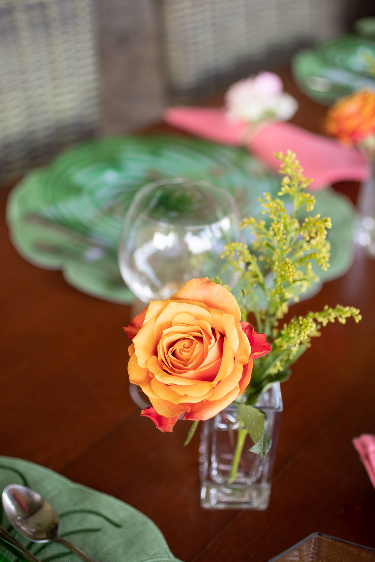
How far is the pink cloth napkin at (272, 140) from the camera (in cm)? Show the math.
Endpoints: (176, 108), (364, 180)
Physical span ≈ 25.6 cm
Apparent span = √((364 − 176)² + (180 − 108)²) = 201 px
Focal length ≈ 1220 px
Distance from the camera = focal length × physical span / apparent span = 1220 × 25.6 / 201 = 155.4 cm
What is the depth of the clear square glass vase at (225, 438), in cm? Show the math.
Endpoints: (276, 382), (257, 510)
Physical span ≈ 10.5 cm
Apparent span = √((276 − 257)² + (510 − 382)²) = 129 px
Distance from the camera = focal length × physical span / apparent span = 1220 × 10.5 / 129 = 99.3 cm
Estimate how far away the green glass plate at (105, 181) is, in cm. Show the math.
Endpoints: (10, 240), (348, 200)
Physical span ≈ 38.0 cm
Apparent span = √((348 − 10)² + (240 − 200)²) = 340 px
Distance from the camera = focal length × physical span / apparent span = 1220 × 38.0 / 340 = 136.4 cm
